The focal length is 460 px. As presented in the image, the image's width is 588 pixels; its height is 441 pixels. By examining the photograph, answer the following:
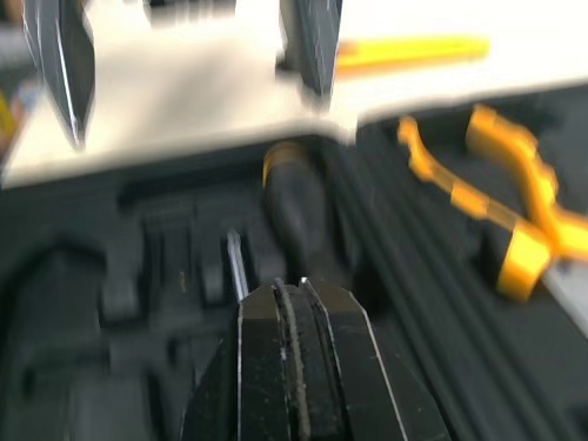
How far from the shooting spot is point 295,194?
0.18 m

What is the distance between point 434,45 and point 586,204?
189 millimetres

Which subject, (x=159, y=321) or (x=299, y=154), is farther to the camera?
(x=299, y=154)

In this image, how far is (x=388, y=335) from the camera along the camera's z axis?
0.14 meters

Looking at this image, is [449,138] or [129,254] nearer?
[129,254]

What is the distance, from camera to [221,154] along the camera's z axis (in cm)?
20.8

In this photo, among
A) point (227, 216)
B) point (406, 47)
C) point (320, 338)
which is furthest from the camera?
point (406, 47)

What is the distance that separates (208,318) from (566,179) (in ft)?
0.47

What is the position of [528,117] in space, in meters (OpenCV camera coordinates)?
(0.105, -0.046, 0.216)

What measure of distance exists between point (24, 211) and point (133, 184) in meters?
0.05

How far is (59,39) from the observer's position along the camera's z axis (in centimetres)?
14.3

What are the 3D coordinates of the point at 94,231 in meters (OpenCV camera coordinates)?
(-0.081, 0.004, 0.183)

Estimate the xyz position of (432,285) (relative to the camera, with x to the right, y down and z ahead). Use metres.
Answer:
(0.042, 0.020, 0.143)

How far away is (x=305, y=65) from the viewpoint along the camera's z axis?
148mm

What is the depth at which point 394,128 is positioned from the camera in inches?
8.20

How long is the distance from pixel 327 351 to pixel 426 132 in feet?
0.55

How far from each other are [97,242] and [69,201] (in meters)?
0.03

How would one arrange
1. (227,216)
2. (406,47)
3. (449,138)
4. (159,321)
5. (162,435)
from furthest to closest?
(406,47) → (449,138) → (227,216) → (159,321) → (162,435)

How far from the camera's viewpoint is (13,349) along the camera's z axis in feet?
0.49

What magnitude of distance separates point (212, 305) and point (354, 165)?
81 mm

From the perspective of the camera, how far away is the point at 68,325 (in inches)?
6.23

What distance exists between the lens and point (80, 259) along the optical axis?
0.18 meters
